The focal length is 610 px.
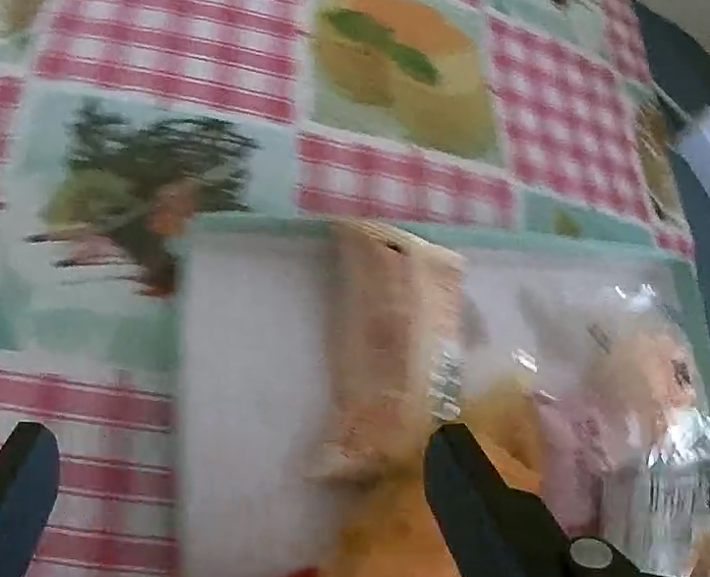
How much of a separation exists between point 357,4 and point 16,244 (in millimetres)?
223

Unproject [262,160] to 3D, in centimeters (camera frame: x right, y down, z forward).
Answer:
(-4.0, -5.6, 25.9)

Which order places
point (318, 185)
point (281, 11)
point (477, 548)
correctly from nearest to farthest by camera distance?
point (477, 548), point (318, 185), point (281, 11)

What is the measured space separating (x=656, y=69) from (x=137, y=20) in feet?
1.352

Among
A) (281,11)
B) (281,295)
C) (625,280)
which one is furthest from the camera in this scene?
(625,280)

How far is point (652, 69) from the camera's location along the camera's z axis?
1.442 feet

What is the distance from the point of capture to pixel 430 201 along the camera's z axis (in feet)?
0.953

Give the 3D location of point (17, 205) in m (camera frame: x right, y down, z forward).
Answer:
(-0.130, -0.032, 0.207)

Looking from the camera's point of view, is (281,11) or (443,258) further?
(281,11)

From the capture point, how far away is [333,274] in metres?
0.249

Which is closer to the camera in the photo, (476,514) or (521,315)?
(476,514)

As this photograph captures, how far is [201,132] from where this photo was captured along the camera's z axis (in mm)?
250

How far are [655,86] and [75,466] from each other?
0.472 meters

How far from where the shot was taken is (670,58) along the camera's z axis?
1.531 ft

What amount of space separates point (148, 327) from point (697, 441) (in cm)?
26.7

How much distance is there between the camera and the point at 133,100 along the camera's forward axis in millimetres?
241

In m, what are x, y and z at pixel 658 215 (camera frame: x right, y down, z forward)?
(0.211, -0.047, 0.377)

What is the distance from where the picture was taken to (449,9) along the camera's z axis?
0.343 metres

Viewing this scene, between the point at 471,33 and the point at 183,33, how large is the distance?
17.9 cm

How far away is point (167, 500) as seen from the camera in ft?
0.656

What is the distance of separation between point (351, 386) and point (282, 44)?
17.3 centimetres

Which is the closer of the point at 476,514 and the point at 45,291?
the point at 476,514

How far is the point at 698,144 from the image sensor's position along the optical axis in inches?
16.14
